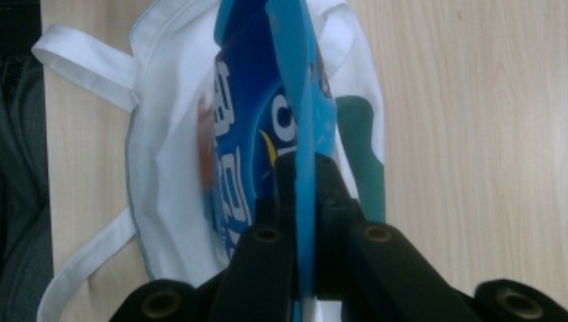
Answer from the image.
depth of the spot at (125, 64) (millimeters) ... 237
camera-to-spot at (183, 227) distance (millimeters) ... 247
range delta the spot at (8, 138) minus the spot at (83, 16) (millimeters) ... 51
camera-to-spot at (5, 227) distance (millimeters) ... 343
depth of the spot at (560, 113) (millimeters) ... 348
Distance (the spot at (183, 227), the spot at (8, 138)) (millimeters) ... 248
distance from the spot at (495, 32) to the spot at (5, 227) (millimeters) ... 539
